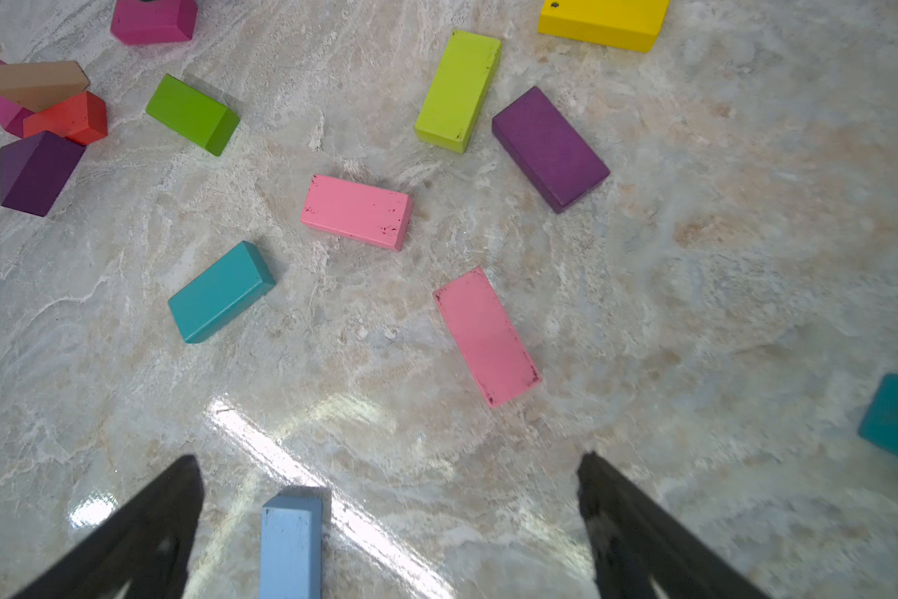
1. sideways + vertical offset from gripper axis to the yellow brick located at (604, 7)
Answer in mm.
110 millimetres right / 107 millimetres up
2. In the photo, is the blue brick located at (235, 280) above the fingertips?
yep
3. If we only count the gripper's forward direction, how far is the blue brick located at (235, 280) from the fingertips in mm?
135 millimetres
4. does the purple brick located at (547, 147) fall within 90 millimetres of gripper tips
nope
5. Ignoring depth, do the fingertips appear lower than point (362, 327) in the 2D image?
yep
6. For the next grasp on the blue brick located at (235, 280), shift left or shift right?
left
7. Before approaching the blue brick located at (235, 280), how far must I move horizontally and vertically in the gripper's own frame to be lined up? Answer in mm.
97 millimetres left / 26 millimetres down
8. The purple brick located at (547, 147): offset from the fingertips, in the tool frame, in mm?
78 millimetres right / 45 millimetres up / 141 millimetres forward
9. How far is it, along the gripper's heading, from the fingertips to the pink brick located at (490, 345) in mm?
90 millimetres
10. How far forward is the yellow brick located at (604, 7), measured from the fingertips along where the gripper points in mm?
177 millimetres
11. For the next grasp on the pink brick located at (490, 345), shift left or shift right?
right
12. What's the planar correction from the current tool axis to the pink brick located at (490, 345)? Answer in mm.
45 millimetres right / 34 millimetres down
